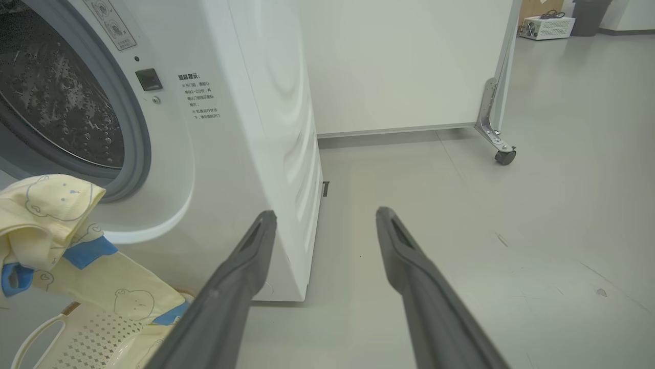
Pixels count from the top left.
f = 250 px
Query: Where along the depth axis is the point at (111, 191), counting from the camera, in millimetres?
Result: 376 mm
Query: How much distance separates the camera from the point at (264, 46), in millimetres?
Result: 331 mm
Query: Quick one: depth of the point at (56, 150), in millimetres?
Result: 422 mm
